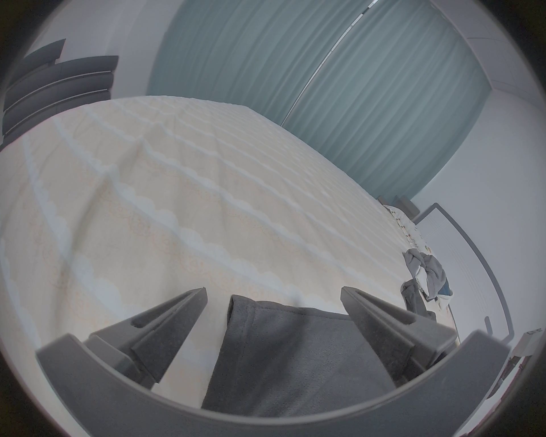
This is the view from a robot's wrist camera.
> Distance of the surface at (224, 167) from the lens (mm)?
227
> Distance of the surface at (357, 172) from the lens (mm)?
1344
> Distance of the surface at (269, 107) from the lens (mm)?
1106
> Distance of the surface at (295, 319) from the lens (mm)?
114
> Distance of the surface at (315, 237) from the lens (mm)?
230
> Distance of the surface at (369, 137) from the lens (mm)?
1113
